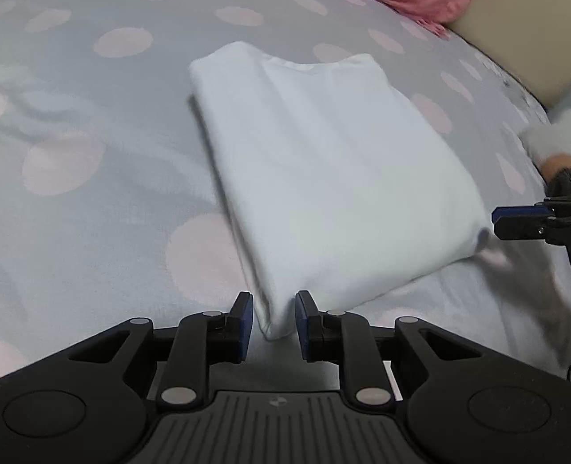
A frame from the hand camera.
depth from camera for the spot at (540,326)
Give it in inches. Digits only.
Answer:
10.8
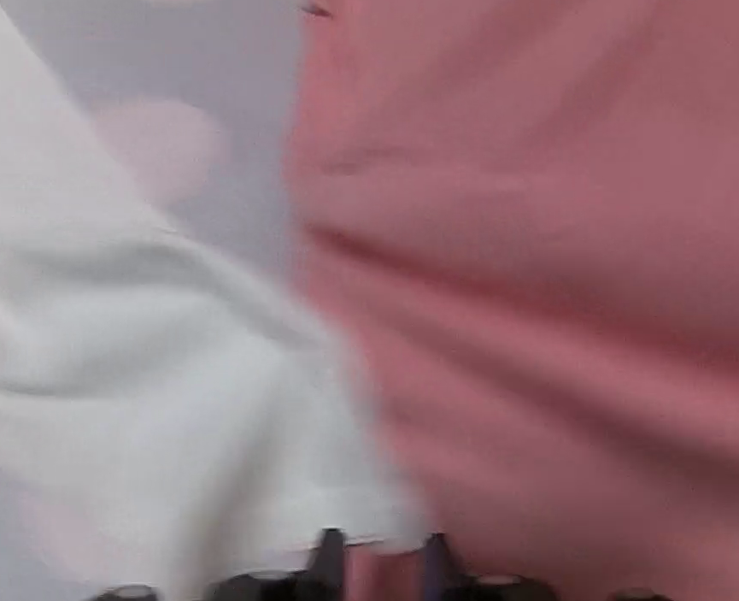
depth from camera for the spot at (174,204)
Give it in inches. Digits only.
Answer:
11.2
